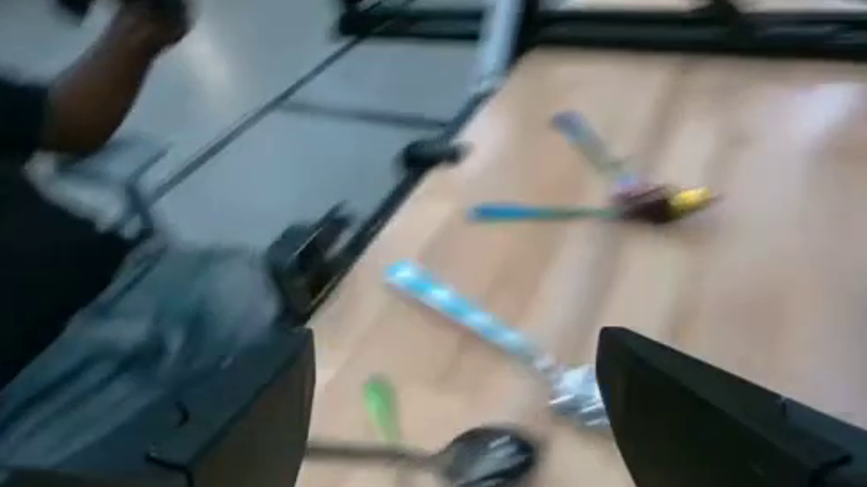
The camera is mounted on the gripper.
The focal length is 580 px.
In the approach direction, what's the distance between the fingertips and the spoon located at (486, 461)? Measure in cm. Format: JSON
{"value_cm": 13.8}
Is the spoon located at (486, 461) left or right of the robot hand? Format: JSON
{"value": "right"}
